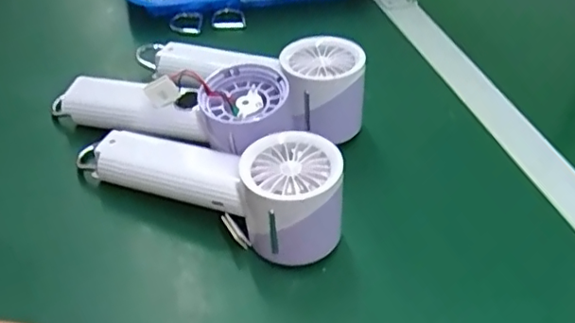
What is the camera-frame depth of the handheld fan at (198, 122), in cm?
42.8
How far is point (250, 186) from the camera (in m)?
0.359
